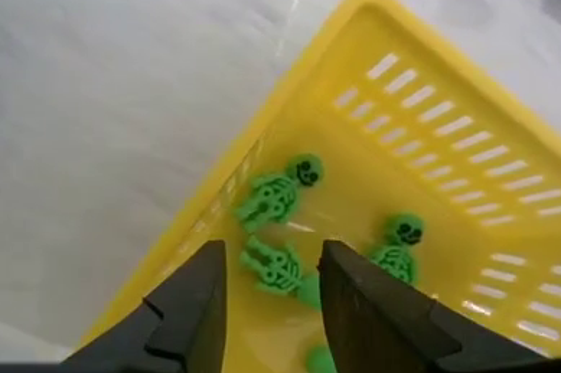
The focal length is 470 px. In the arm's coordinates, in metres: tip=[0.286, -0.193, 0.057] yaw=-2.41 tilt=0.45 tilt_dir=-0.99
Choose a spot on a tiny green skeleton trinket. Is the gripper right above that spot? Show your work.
Tiny green skeleton trinket: at (268, 206)
Where the gripper would land: (261, 254)
Gap right in the picture ≈ 0.003 m
Gap up in the picture ≈ 0.016 m
Picture right, in the arm's axes = (cos(yaw), sin(yaw)) = (cos(-2.41), sin(-2.41)) = (-0.744, -0.668)
Picture up, in the arm's axes = (-sin(yaw), cos(yaw)) = (0.668, -0.744)
Move = gap right × picture right + gap up × picture up = 0.003 × (-0.744, -0.668) + 0.016 × (0.668, -0.744) = (0.008, -0.014) m
Target = tip + move = (0.286, -0.193) + (0.008, -0.014) = (0.294, -0.207) m
Distance to move = √(0.008² + (-0.014)²) = 0.016 m
Lined up (within 0.02 m)? 0.016 < 0.02, so yes
